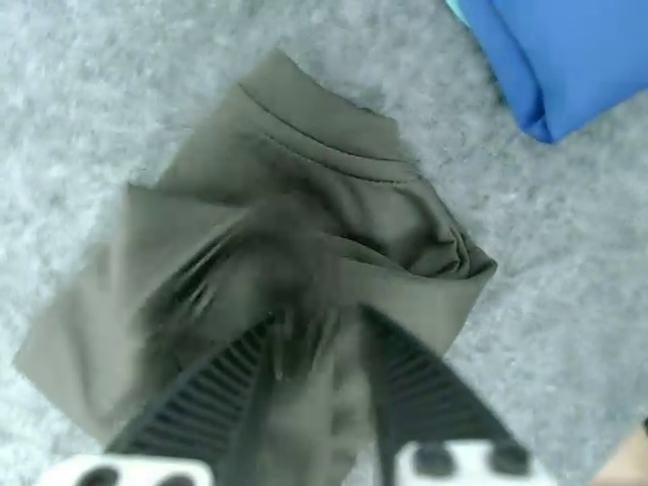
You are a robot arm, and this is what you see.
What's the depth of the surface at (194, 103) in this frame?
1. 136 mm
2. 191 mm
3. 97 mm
2.
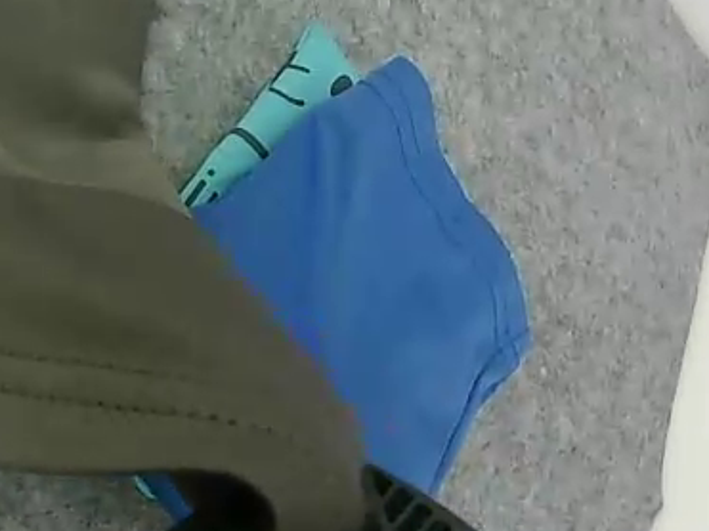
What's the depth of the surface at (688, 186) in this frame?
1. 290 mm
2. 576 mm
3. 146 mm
2.
